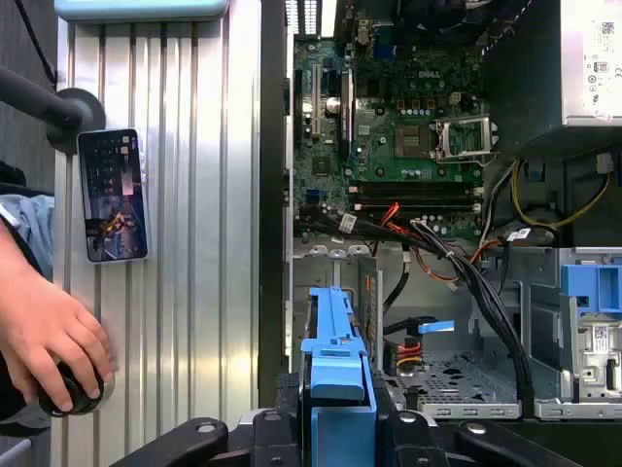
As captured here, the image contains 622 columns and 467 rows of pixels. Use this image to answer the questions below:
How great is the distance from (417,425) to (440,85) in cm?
45.4

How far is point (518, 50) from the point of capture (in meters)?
0.400

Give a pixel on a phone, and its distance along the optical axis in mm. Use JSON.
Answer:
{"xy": [115, 195], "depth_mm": 475}

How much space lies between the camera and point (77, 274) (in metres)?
0.482

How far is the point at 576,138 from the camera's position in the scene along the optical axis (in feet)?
1.204

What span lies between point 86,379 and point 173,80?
37.3 centimetres

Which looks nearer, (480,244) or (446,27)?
(446,27)

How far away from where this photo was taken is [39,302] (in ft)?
1.453

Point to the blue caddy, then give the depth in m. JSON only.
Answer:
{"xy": [335, 370], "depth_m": 0.124}

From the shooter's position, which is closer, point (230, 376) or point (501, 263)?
point (501, 263)

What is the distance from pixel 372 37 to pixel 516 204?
10.17 inches

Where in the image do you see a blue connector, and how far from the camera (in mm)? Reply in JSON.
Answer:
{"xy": [437, 327], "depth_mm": 305}

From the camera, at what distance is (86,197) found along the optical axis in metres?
0.475

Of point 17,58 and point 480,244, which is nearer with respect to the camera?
point 480,244

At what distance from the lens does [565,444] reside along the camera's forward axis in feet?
1.022

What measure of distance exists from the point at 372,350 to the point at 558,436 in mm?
163

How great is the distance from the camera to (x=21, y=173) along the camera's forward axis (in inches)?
34.65

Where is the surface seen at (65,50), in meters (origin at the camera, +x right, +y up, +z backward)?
(-0.316, 0.243, -0.495)

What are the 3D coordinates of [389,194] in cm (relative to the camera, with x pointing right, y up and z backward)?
(9.5, 5.2, -46.0)

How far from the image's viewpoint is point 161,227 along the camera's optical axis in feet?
1.590
